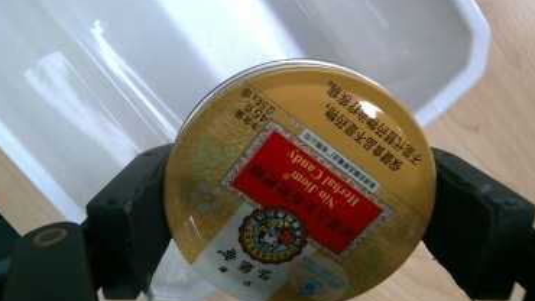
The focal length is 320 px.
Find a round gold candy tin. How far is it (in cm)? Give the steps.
Location: (300, 172)
Opposite edges: (165, 183), (434, 183)
Size in pixels = 434 − 165 = 269 px
Real size ≈ 6.6 cm
Distance = focal length × real size / size in pixels = 320 × 6.6 / 269 = 7.9 cm
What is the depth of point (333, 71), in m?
0.070
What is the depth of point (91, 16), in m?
0.231
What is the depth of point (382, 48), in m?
0.248
